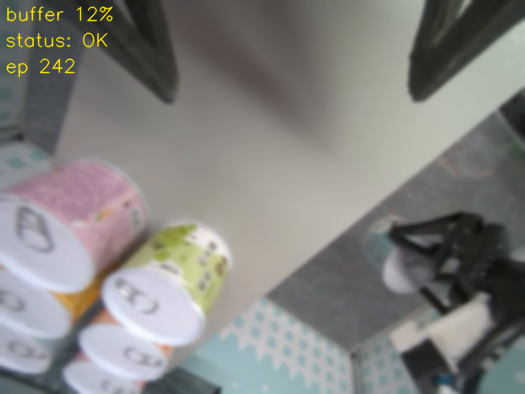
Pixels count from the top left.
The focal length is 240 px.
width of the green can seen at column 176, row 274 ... 6.9 centimeters
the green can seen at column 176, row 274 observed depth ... 16.2 centimeters
